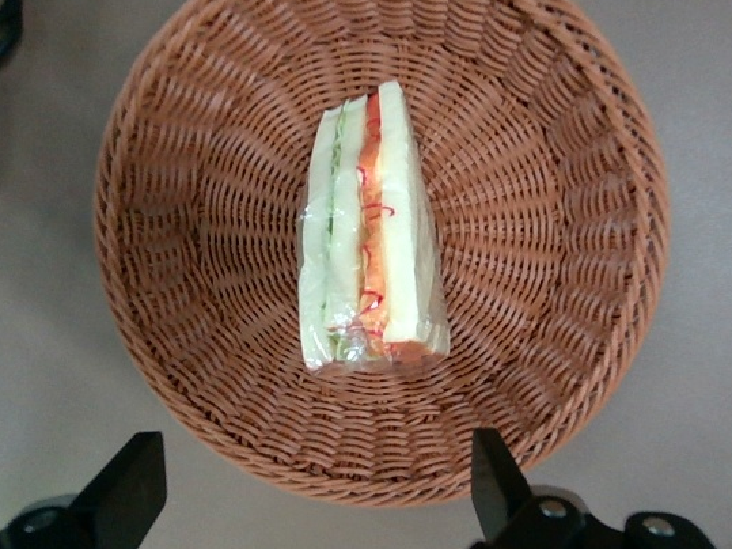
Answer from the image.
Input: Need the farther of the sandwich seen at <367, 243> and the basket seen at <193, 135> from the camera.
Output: the basket
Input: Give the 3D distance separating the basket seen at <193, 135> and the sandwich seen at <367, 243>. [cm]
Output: roughly 14.3 cm
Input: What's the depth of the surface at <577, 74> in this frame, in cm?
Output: roughly 23.7 cm
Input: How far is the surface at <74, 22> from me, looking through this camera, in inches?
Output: roughly 12.7 in
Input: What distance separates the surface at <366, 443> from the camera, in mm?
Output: roughly 309 mm
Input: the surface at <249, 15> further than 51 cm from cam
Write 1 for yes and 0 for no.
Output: 0
